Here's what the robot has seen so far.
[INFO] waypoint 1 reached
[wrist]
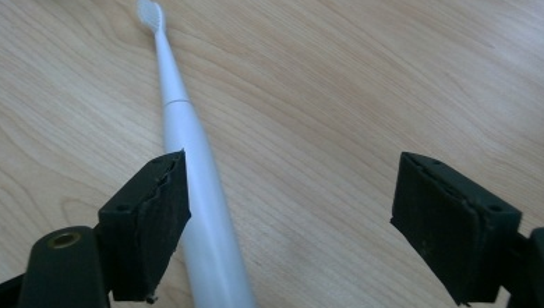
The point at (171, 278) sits 142 mm from the camera.
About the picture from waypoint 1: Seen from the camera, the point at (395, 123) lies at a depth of 202 mm.
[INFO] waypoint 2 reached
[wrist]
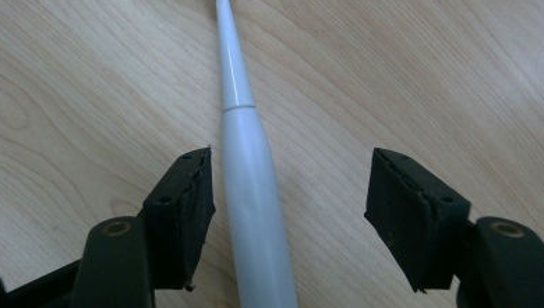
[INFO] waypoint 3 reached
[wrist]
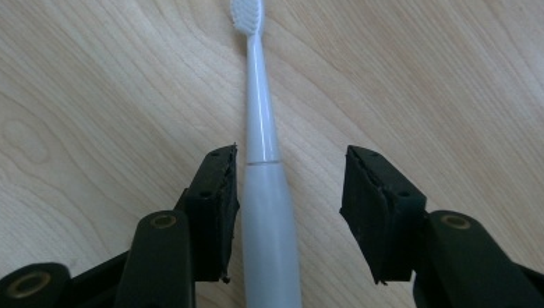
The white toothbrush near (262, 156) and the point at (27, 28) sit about 123 mm from each other.
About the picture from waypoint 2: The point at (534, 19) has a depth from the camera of 189 mm.
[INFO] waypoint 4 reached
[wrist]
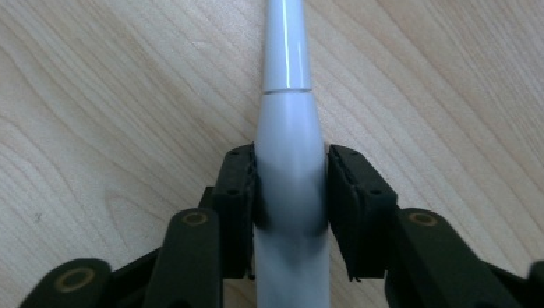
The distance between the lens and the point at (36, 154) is 104 mm.
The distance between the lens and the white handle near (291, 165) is 81 mm.
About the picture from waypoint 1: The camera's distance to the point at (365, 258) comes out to 162 mm.
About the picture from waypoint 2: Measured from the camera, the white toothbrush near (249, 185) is 129 mm away.
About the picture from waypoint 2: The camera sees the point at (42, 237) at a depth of 134 mm.
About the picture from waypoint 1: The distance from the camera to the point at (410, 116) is 207 mm.
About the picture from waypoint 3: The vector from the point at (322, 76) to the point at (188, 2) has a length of 75 mm.
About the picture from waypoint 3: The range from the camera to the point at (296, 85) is 151 mm.
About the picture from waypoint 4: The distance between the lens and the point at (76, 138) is 104 mm.
